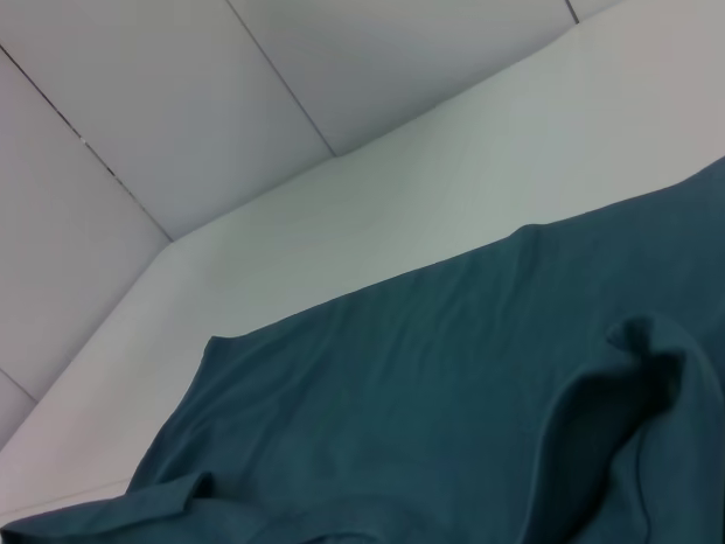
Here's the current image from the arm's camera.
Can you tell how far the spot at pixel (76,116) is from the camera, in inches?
47.6 in.
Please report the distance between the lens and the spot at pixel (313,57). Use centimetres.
100.7 cm.
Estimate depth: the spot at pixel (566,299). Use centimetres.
46.3 cm.
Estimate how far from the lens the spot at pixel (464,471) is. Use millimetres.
397 mm.
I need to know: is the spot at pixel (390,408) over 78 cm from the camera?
No.
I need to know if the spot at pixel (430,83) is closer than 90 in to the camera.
Yes.
